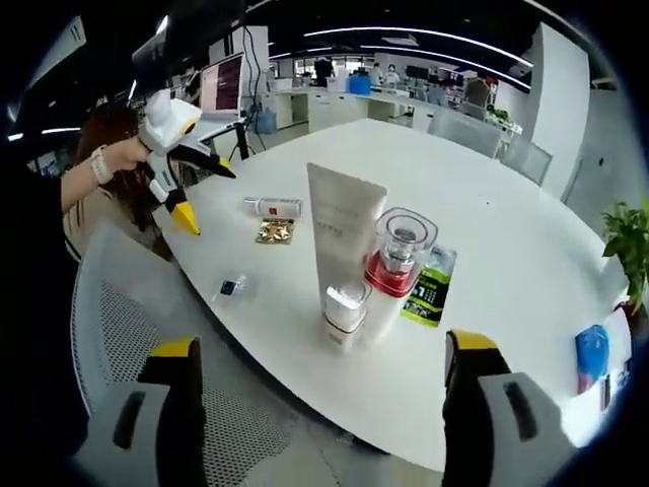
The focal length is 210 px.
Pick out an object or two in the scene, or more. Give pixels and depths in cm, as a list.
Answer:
- red collar (393, 269): 14.0 cm
- small white-capped jar (345, 314): 15.0 cm
- tall white tube (343, 237): 15.5 cm

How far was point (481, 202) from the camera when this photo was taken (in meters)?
0.449

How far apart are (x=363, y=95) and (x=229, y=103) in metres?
2.327

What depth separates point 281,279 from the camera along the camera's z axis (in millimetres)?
300

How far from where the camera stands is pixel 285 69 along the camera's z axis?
408.3 cm

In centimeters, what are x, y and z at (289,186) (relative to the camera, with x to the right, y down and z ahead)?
(-7.9, -13.4, 49.2)

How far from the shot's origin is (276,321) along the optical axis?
0.828ft

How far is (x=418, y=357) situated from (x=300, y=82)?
4297 mm

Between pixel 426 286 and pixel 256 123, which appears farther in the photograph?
pixel 256 123

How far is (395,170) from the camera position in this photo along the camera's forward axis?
0.550 metres

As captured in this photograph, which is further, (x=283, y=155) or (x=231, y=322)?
(x=283, y=155)

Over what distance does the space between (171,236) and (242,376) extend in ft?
1.083

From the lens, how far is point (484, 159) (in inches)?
28.26

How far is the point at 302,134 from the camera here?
3.128 metres

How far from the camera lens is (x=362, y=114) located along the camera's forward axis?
8.210 feet

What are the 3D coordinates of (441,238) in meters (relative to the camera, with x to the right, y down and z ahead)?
(0.219, -0.007, 0.352)

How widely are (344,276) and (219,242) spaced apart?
0.276 meters

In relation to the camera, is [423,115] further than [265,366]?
Yes
